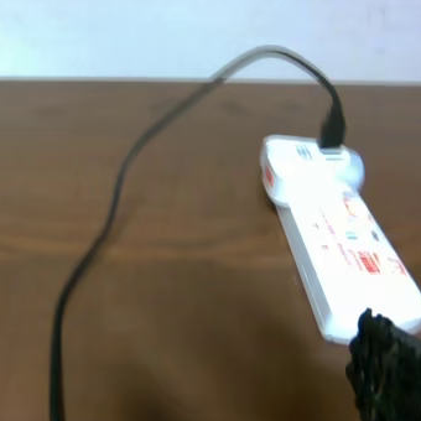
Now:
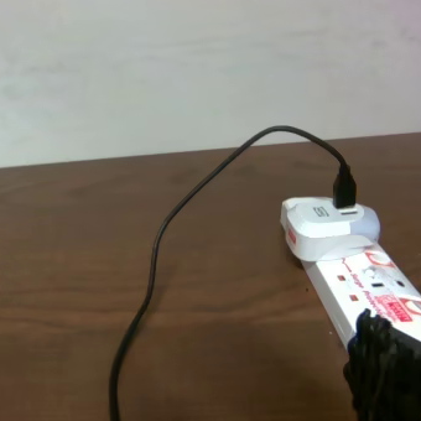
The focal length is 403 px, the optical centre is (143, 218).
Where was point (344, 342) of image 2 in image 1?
[308, 292]
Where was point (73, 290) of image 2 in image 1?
[28, 215]
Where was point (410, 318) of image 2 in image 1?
[380, 275]
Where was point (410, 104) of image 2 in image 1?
[413, 51]
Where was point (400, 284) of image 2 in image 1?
[375, 238]
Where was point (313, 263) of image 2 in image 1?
[288, 207]
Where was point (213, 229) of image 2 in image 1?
[187, 164]
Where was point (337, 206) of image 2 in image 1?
[322, 146]
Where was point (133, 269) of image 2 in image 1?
[95, 198]
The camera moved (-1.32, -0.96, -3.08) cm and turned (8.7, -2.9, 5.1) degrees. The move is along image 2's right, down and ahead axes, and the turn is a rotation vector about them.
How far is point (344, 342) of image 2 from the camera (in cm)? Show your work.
In image 1: (308, 292)
Lens distortion: small
Corrected for the turn = (308, 292) rotated by (-8.7, 2.9, -5.1) degrees = (348, 343)
Disparity in x = 348 - 344 = 4 px, too small to triangulate
Estimated depth ≈ 28.8 cm
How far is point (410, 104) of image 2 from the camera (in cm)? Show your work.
In image 1: (413, 51)
Lens distortion: too large to triangulate
Estimated depth ≈ 57.9 cm
